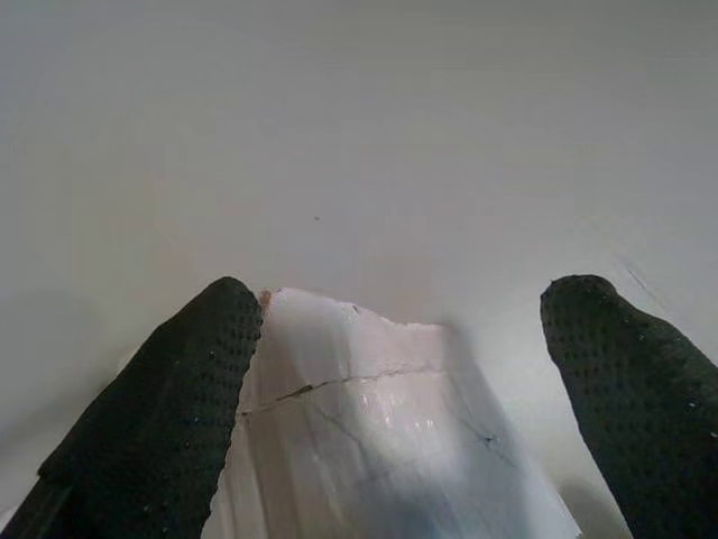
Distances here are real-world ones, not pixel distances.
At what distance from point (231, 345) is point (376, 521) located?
2.28 inches

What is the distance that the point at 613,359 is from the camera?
7.5 centimetres

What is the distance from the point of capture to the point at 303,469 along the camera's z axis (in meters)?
0.11

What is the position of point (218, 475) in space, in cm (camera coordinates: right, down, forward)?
(-2.4, 3.5, 7.8)

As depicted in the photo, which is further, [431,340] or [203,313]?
[431,340]

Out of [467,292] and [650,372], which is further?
[467,292]

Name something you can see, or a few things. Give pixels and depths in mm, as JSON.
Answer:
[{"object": "scrap", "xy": [370, 438], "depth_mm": 120}]

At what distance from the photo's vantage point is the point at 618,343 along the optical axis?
0.242ft

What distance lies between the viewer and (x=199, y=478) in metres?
0.07

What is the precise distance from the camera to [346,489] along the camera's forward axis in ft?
0.36

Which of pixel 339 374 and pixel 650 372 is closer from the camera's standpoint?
pixel 650 372

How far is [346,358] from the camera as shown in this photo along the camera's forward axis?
0.14 meters

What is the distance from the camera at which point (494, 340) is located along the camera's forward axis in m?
0.17

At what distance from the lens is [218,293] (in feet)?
0.28

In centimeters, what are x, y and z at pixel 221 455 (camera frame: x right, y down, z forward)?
(-2.4, 3.2, 7.8)

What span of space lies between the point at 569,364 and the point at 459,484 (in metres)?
0.05

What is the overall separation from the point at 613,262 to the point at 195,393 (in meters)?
0.19

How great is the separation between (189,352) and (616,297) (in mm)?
73
